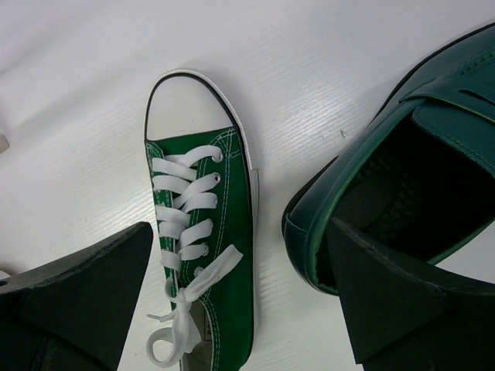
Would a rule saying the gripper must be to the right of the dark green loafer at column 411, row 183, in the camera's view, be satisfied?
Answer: no
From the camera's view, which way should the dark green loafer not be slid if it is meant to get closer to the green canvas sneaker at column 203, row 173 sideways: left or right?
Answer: right
